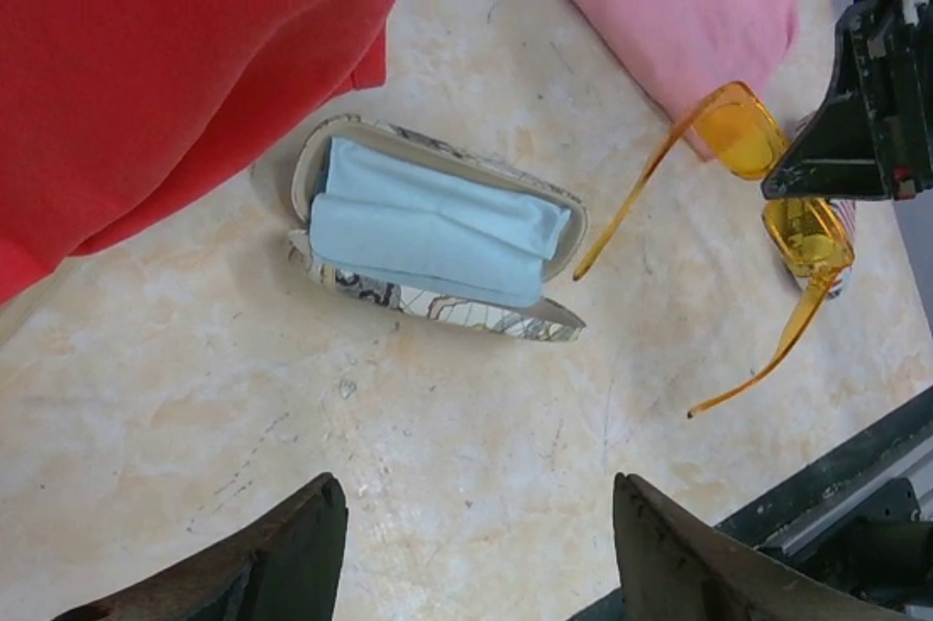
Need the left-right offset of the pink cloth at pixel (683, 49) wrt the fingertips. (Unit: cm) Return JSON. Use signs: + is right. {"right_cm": 13.8}
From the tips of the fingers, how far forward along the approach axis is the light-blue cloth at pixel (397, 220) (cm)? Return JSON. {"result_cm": 20.6}
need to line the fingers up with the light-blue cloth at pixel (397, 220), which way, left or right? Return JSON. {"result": "left"}
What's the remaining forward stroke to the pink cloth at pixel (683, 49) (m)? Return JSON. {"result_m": 0.402}
